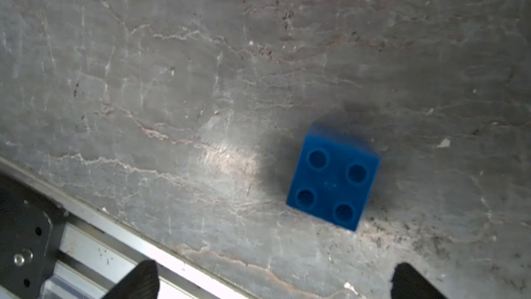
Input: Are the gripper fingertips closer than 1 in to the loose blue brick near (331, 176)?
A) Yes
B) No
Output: B) No
